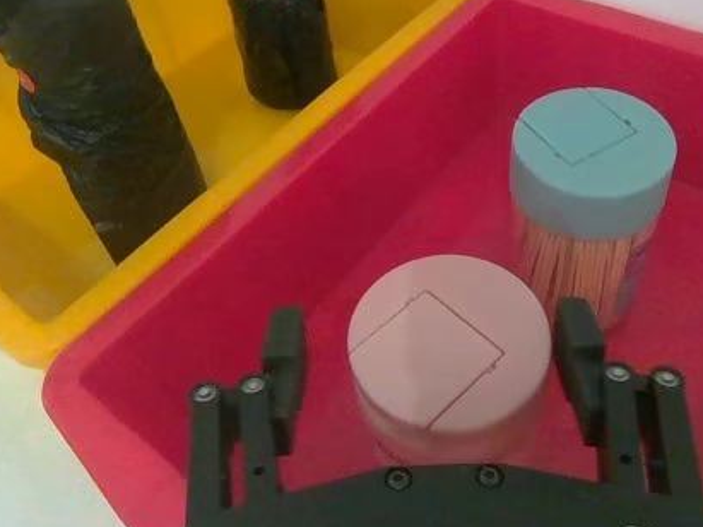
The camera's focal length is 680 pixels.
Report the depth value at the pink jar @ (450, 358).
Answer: Approximately 15.5 centimetres.
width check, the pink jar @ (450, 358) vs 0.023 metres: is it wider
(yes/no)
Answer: Yes.
